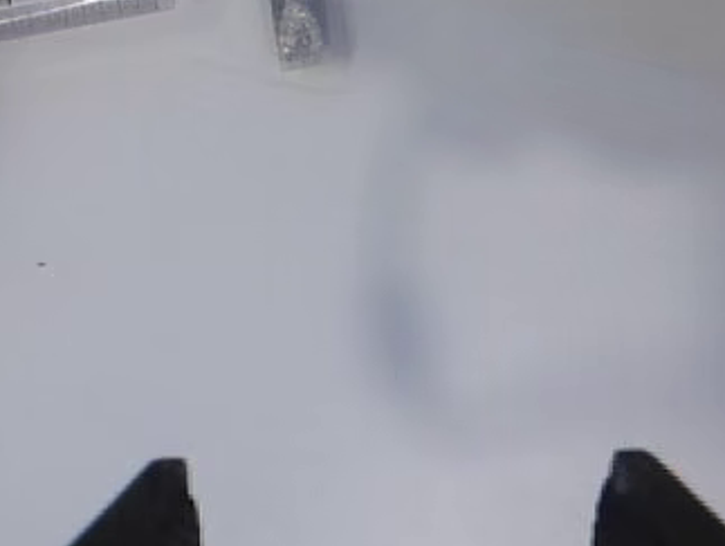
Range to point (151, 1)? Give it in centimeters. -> 29.9 cm
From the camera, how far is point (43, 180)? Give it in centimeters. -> 31.2 cm
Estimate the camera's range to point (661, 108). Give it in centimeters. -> 27.8 cm
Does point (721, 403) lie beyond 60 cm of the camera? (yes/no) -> no
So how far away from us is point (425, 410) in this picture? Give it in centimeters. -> 29.6 cm
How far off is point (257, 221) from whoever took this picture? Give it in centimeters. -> 30.0 cm
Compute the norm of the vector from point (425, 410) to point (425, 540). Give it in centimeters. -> 3.5 cm
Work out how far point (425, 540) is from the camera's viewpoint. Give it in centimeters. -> 29.9 cm
